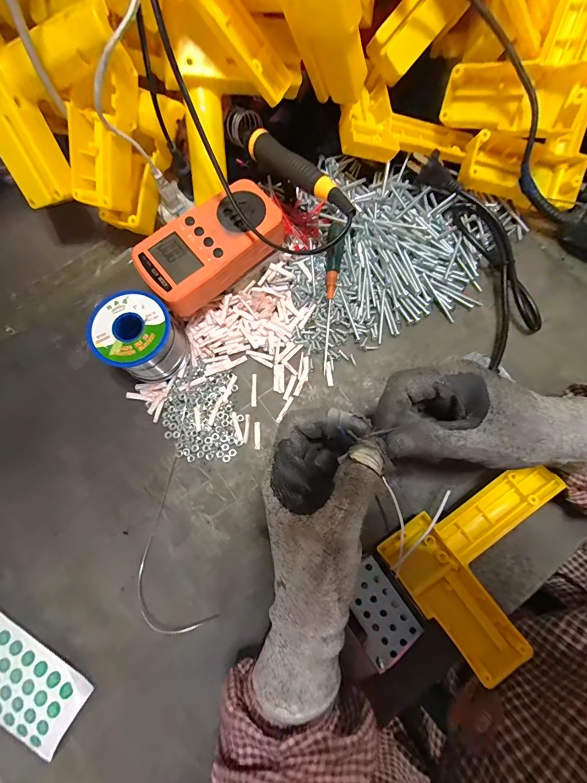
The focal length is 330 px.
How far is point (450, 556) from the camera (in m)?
0.24
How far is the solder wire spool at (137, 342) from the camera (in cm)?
29.7
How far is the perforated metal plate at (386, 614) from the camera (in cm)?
24.4
